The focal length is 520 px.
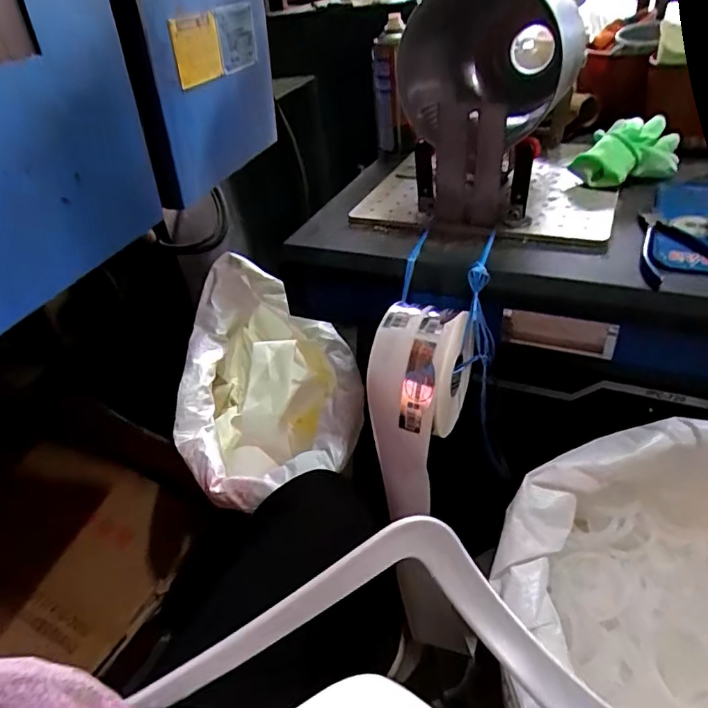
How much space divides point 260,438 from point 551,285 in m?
0.459

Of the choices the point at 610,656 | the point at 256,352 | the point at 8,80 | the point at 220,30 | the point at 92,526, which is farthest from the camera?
the point at 92,526

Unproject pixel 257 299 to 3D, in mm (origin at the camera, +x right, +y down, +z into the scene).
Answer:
(-170, -96, 918)

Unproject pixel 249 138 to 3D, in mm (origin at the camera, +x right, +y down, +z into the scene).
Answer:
(-166, -342, 829)

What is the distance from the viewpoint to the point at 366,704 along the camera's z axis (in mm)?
218

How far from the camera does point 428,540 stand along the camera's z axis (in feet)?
0.964

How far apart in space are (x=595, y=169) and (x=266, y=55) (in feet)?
1.627

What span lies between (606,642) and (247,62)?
31.14 inches

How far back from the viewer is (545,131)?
2.258 feet

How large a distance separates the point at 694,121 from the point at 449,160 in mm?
335

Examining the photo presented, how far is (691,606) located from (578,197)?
1.406 ft

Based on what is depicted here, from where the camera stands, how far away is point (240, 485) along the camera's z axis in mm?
682

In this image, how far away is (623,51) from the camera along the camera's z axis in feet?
2.380

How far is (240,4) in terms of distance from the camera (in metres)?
0.638

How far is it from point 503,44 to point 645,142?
224 millimetres

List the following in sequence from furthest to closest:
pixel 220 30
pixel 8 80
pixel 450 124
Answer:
1. pixel 220 30
2. pixel 450 124
3. pixel 8 80

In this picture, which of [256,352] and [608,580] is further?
[256,352]

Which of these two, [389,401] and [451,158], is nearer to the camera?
[389,401]

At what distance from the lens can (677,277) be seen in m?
0.471

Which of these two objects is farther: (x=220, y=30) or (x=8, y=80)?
(x=220, y=30)

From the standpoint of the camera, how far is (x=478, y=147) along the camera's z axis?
52.8 centimetres

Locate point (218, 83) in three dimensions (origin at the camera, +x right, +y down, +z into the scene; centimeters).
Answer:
(-17.3, -34.5, 66.5)

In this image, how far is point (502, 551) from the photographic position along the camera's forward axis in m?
0.472
